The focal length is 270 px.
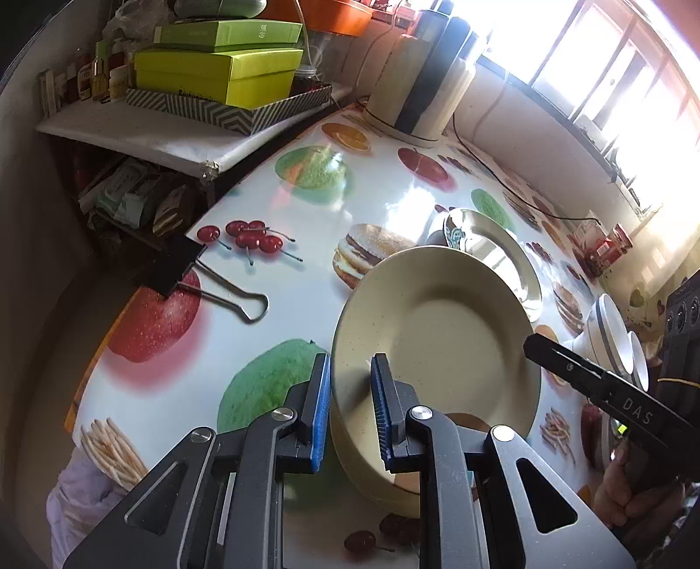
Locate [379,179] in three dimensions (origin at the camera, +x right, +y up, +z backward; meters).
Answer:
(0.037, 0.131, -0.289)

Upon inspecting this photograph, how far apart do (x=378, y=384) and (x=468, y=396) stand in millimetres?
77

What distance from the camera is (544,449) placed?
0.169 meters

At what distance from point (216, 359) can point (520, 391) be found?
19.4 centimetres

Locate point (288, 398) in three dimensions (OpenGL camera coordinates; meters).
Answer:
(-0.021, -0.037, -0.088)

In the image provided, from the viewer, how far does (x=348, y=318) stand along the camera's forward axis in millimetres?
126

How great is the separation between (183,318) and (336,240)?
0.440 ft

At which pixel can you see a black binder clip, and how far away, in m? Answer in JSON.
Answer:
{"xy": [184, 272], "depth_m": 0.163}

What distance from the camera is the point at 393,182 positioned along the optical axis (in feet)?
0.966

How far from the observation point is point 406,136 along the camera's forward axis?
0.371m

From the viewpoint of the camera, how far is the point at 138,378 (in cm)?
11.8

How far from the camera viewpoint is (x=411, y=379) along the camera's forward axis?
13.3 centimetres

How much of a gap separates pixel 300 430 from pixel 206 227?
178mm

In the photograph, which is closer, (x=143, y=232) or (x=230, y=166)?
(x=230, y=166)

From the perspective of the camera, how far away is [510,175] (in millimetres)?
512

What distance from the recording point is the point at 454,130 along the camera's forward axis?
51.8 cm

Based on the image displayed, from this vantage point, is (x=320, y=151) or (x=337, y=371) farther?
(x=320, y=151)
